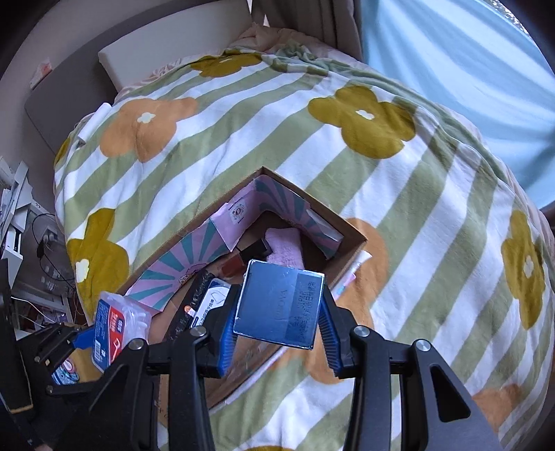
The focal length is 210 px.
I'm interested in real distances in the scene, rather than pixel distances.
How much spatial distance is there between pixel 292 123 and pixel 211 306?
1.233 ft

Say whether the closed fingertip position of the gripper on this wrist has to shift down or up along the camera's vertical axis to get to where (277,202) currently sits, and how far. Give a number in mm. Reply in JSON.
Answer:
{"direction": "up", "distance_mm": 88}

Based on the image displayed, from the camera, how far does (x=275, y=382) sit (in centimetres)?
24.1

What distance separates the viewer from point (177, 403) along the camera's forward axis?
41 millimetres

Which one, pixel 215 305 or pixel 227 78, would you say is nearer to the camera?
pixel 215 305

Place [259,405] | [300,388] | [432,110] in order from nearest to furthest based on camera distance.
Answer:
[259,405], [300,388], [432,110]

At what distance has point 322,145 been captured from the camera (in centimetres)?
37.7

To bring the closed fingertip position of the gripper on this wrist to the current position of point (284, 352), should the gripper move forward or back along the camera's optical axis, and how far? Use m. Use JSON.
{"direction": "forward", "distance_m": 0.131}

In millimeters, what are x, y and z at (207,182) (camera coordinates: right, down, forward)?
(-132, -103, 377)

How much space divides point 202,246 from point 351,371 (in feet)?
0.820

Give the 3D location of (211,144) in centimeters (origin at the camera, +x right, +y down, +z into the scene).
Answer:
(-14.2, -19.7, 40.7)

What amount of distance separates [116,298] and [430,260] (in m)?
0.430

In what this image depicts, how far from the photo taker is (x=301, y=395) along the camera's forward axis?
244mm

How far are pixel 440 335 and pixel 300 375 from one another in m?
0.243

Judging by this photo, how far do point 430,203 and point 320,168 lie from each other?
22.0 cm

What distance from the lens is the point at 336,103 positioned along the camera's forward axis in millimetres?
430

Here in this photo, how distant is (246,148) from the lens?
0.398 meters

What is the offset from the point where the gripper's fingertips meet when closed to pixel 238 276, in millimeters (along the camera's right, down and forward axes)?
(-59, 22, 174)

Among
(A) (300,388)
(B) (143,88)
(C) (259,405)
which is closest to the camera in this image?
(C) (259,405)

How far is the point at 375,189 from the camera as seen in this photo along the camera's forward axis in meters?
0.347

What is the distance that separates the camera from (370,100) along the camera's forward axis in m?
0.442

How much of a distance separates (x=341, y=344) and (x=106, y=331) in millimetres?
174

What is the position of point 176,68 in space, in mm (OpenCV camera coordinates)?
(-361, -598, 509)

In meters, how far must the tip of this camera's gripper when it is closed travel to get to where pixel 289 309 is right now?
0.038

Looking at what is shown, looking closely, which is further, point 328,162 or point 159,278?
point 328,162

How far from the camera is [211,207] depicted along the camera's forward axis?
0.810 feet
